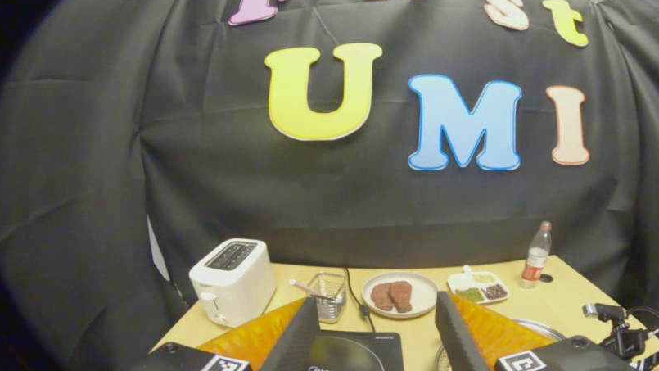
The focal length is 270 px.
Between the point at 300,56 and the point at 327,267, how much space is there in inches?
30.57

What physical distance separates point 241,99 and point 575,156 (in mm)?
1169

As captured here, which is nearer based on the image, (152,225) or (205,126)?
(205,126)

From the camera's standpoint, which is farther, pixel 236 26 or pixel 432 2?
pixel 236 26

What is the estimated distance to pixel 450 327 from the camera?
0.10 meters

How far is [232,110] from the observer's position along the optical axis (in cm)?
75.9

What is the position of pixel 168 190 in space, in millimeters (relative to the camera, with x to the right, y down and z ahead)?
(-622, 20, 863)

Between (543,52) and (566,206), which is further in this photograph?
(566,206)

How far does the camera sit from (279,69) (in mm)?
712

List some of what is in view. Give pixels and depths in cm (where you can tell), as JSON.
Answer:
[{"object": "wire basket", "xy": [330, 293]}, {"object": "divided dish", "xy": [477, 287], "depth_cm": 62.2}, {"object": "toaster", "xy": [234, 279], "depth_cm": 51.4}, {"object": "bottle", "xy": [537, 255], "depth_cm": 54.3}]

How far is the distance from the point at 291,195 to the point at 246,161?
18.7cm

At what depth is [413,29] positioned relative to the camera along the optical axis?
630 mm

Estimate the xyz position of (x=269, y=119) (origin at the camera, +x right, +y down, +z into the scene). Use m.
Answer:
(-0.184, -0.224, 0.751)

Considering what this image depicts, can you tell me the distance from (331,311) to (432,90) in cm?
73.2

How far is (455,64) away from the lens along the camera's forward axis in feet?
2.09

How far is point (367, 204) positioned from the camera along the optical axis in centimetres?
78.3

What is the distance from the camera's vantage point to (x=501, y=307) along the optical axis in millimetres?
524

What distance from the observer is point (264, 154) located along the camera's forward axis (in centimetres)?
78.1
